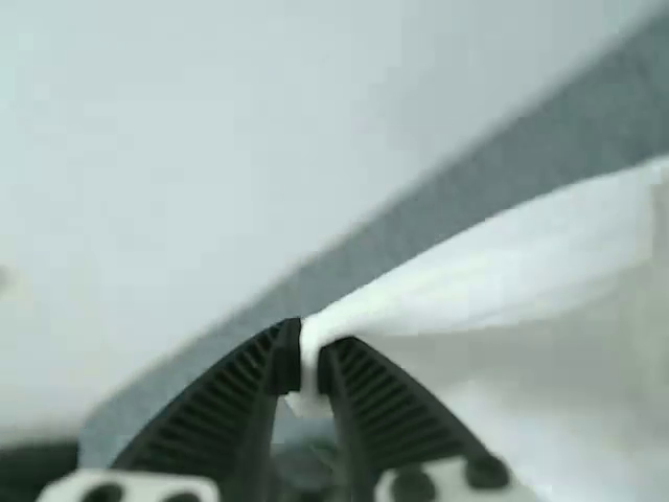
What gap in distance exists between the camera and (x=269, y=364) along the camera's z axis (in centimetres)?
11.2

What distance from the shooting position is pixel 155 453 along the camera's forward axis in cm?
8.2

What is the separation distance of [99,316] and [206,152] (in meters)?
0.245

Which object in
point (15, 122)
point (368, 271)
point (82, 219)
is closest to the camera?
point (15, 122)

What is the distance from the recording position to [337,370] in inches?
4.36

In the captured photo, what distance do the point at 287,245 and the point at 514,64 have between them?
0.294 metres

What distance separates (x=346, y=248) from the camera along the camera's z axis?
0.552 metres

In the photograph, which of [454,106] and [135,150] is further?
[454,106]

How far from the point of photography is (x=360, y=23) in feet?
1.297

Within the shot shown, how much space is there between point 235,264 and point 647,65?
462mm

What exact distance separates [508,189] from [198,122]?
0.304 metres

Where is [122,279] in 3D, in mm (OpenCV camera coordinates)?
(-229, 30, 516)

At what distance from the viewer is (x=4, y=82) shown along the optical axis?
36.2 cm

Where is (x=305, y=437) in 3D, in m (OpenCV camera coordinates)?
(-0.026, 0.178, 0.454)

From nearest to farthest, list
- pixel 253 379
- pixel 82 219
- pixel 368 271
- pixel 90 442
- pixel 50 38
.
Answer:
pixel 253 379 → pixel 50 38 → pixel 82 219 → pixel 368 271 → pixel 90 442

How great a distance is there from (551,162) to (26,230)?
1.667 ft

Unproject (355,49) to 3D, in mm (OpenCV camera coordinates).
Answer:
(20, -175, 409)

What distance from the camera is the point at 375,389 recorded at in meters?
0.102

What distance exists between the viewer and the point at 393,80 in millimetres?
435

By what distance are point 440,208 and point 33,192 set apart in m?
0.394

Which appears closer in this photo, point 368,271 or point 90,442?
point 368,271

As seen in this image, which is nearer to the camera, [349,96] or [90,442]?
[349,96]

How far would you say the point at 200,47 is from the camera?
0.379m
